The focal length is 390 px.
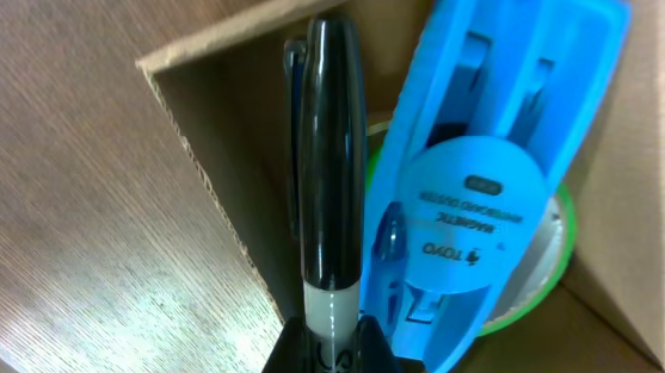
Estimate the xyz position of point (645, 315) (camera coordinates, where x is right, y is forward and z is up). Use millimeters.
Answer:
(137, 165, -57)

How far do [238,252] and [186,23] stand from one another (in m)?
0.127

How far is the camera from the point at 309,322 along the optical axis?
0.083m

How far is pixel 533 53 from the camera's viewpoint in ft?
0.369

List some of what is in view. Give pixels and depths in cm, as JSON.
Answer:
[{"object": "blue case", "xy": [492, 162], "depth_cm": 11.9}, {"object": "black marker", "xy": [330, 162], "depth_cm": 7.4}]

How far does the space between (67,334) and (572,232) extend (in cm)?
29.0

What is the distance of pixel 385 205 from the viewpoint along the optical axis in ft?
0.404

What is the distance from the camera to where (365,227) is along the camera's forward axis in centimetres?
12.6

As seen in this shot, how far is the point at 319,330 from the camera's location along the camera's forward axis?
0.081m

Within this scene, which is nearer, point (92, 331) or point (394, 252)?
point (394, 252)

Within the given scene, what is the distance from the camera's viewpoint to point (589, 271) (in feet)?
0.631

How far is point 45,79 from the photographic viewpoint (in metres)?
0.188

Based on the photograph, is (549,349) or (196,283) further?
(196,283)

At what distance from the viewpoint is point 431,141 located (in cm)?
12.1

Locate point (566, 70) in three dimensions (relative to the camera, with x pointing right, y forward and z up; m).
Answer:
(0.071, 0.117, 0.035)

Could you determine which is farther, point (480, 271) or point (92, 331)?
point (92, 331)

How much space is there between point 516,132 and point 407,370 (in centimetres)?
14.3

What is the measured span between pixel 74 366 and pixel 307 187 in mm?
265
